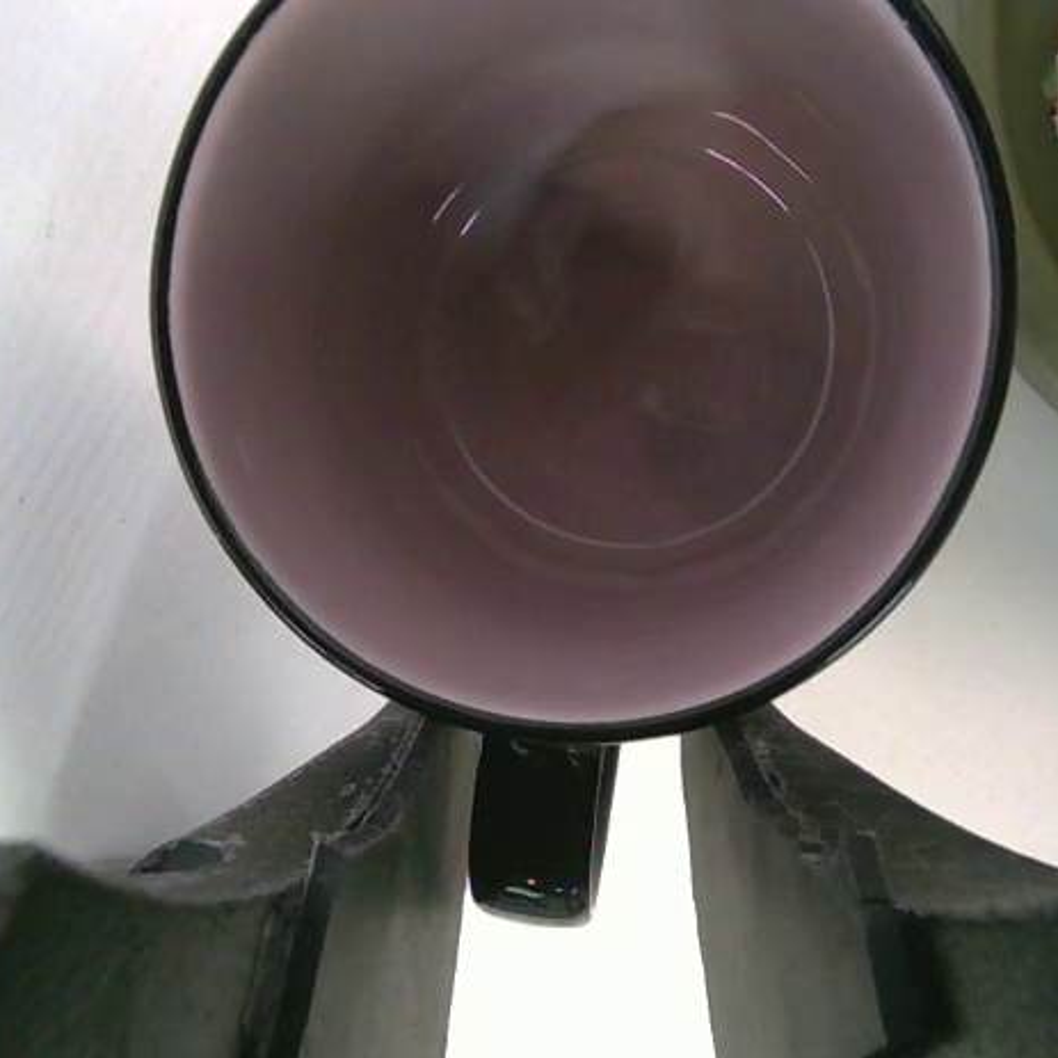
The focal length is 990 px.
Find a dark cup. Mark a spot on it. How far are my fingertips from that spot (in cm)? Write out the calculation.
Where the fingertips would meet: at (580, 660), depth ~ 14.9 cm
Dark cup: at (586, 261), depth ~ 13.6 cm
Forward = object depth - fingertip depth = 13.6 - 14.9 = -1.3 cm
Right of the fingertips ~ 0.1 cm
Down from the fingertips ~ -5.6 cm
Distance = sqrt(forward**2 + right**2 + down**2) = sqrt((-1.3)**2 + 0.1**2 + (-5.6)**2) = 5.7 cm
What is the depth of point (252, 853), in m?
0.072
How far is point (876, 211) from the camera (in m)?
0.111
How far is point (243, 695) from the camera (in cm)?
20.7
